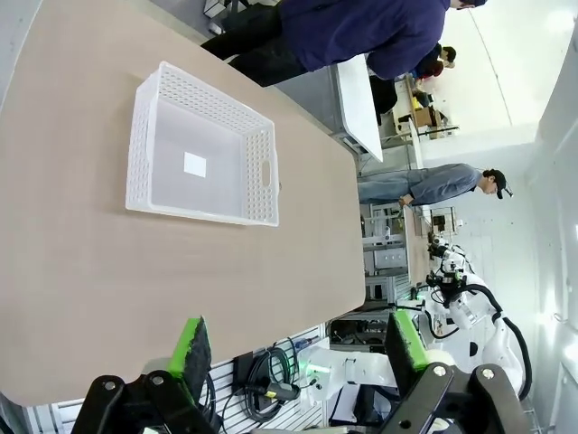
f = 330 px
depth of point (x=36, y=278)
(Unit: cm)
29.2 centimeters
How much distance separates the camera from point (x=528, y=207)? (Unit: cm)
390.0 centimeters
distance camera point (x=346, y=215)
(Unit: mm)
1093 millimeters
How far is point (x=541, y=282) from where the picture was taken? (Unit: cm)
375.0 centimeters
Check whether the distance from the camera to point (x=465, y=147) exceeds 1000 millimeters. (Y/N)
Y
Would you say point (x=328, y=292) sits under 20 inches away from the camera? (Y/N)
N
